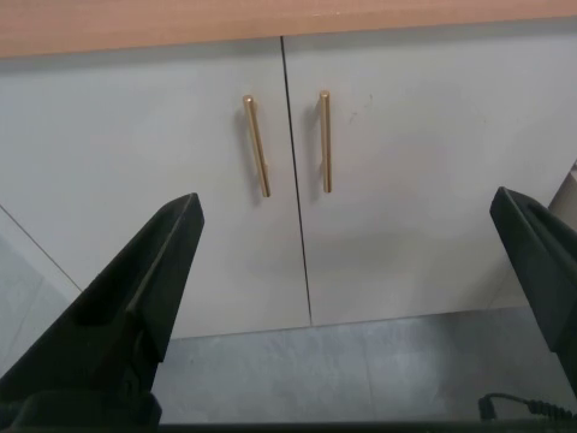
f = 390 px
Operator: Give me the depth of pixel (241, 78). (in cm)
Robot: 41.5
Operator: Is distance camera to pixel (482, 381) smaller than 40 centimeters? Return a boolean.
Robot: false
Operator: How far into the scene is pixel (280, 415), counting from the camera, in cm?
Robot: 88.6
Operator: pixel (493, 302) vs pixel (291, 179), which is further away
Robot: pixel (493, 302)
Operator: Pixel (334, 213) is how far from the camera, in cm?
Robot: 59.3
Operator: Estimate the distance between the camera and pixel (274, 82). (in cm)
Robot: 42.1
Operator: From pixel (280, 415), how far is pixel (274, 82), in cm?
Robot: 76.3
